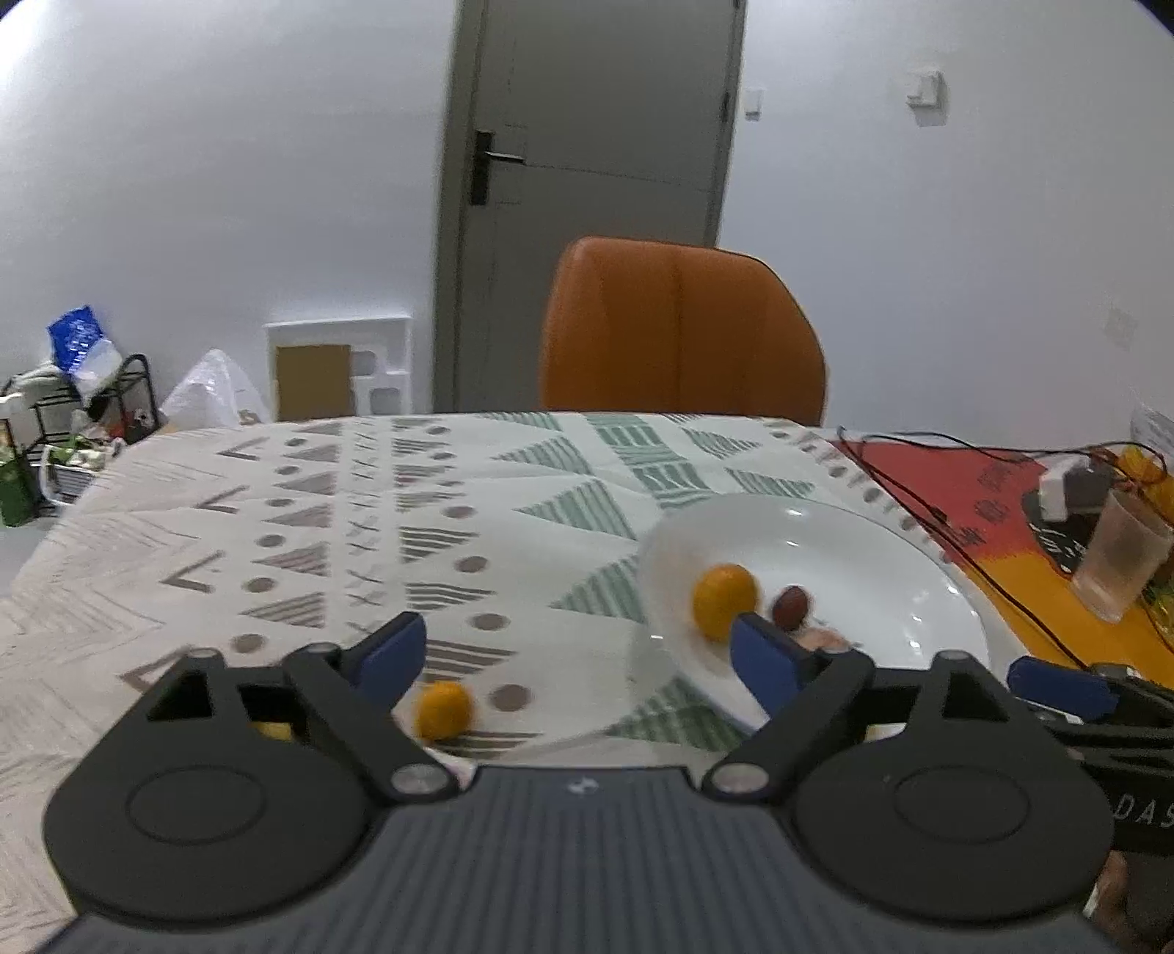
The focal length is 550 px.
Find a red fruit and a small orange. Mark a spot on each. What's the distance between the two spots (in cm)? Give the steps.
Red fruit: pixel (792, 604), depth: about 27.4 cm
Small orange: pixel (727, 591), depth: about 27.2 cm
Gap in the image plane: about 3.9 cm
Depth gap = 27.4 - 27.2 = 0.2 cm
Straight-line distance = sqrt(gap in the image plane^2 + depth gap^2) = sqrt(3.9^2 + 0.2^2) = 3.9 cm
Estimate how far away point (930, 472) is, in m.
0.53
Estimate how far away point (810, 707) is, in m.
0.07
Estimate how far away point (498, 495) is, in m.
0.37
